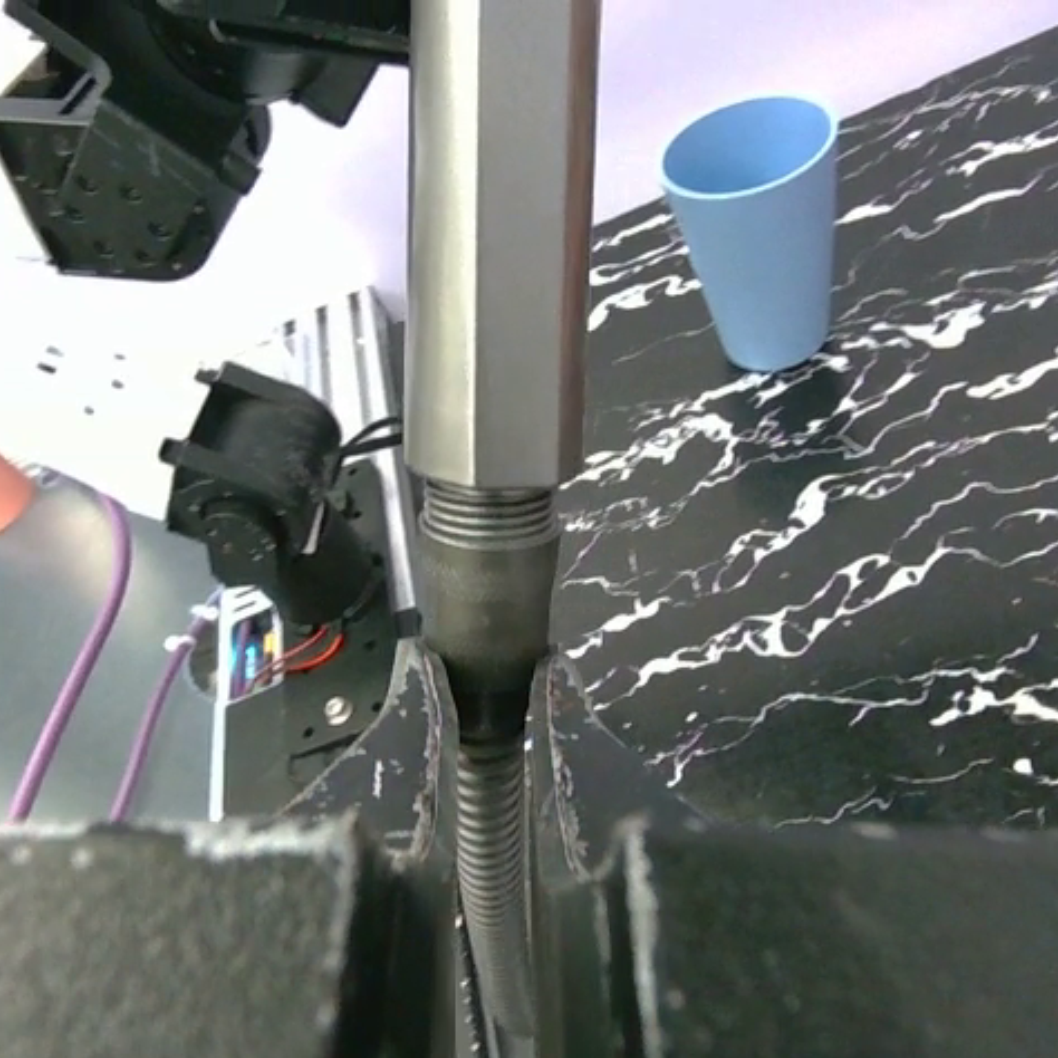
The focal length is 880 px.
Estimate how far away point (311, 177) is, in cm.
63.1
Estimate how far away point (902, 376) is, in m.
0.473
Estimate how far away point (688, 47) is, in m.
0.602
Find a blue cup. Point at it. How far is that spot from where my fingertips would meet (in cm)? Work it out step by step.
Where the fingertips would meet: at (502, 659), depth ≈ 14.9 cm
Blue cup: at (751, 168), depth ≈ 47.4 cm
Ahead = object depth - fingertip depth = 47.4 - 14.9 = 32.5 cm
Right of the fingertips ≈ 13.1 cm
Down from the fingertips ≈ -22.5 cm
Distance = √(ahead² + right² + down²) = √(32.5² + 13.1² + (-22.5)²) = 41.6 cm
